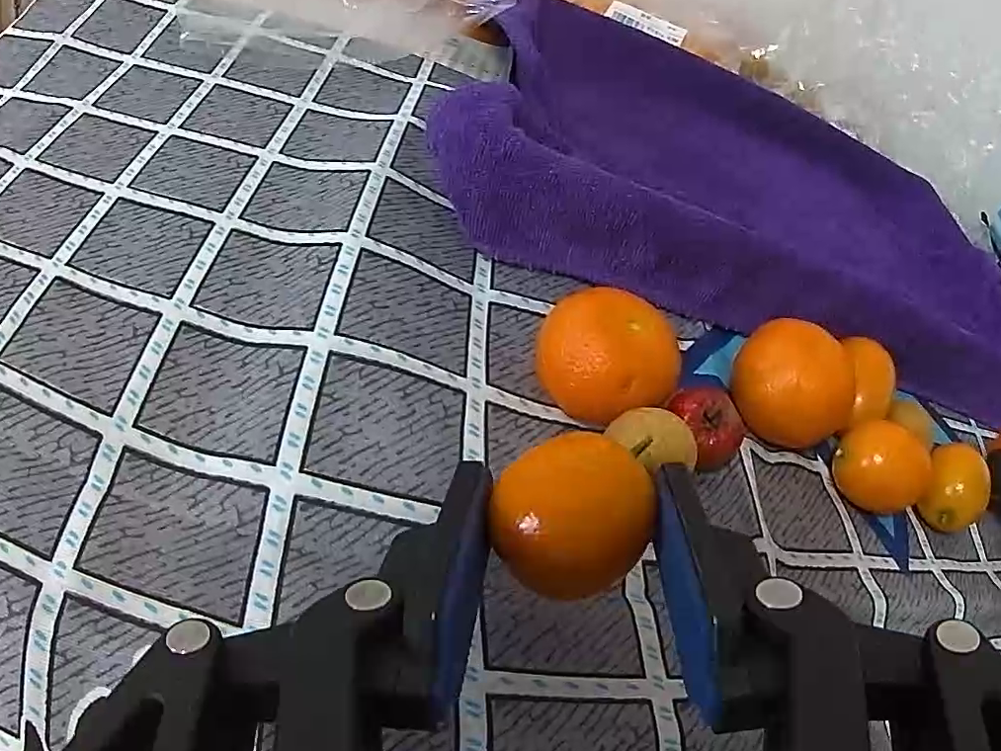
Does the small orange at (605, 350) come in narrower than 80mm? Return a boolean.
True
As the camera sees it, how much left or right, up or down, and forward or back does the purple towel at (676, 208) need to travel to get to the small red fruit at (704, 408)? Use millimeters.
right: 3 / down: 61 / back: 29
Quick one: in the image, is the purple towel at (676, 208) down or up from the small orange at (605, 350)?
up
